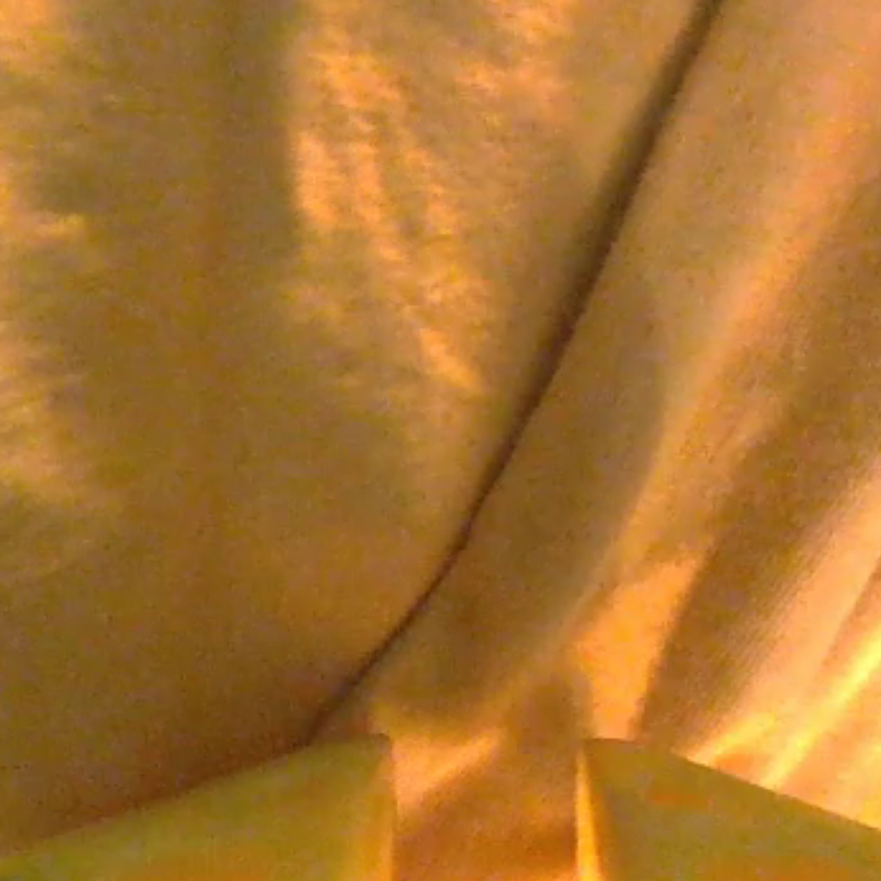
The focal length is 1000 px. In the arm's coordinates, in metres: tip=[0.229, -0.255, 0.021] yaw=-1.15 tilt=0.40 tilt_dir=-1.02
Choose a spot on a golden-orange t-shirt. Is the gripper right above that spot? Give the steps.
Golden-orange t-shirt: pixel (495, 276)
Where the gripper would land: (467, 759)
Offset right in the image ≈ 0.005 m
Offset up in the image ≈ 0.047 m
Image right, in the arm's axes = (cos(yaw), sin(yaw)) = (cos(-1.15), sin(-1.15)) = (0.408, -0.913)
Image up, in the arm's axes = (-sin(yaw), cos(yaw)) = (0.913, 0.408)
Move = offset right · image right + offset up · image up = 0.005 · (0.408, -0.913) + 0.047 · (0.913, 0.408) = (0.045, 0.015) m
New position = tip + move = (0.229, -0.255) + (0.045, 0.015) = (0.274, -0.240) m
Distance to move = √(0.045² + 0.015²) = 0.047 m
Lined up (within 0.02 m)? 0.047 ≥ 0.02, so no
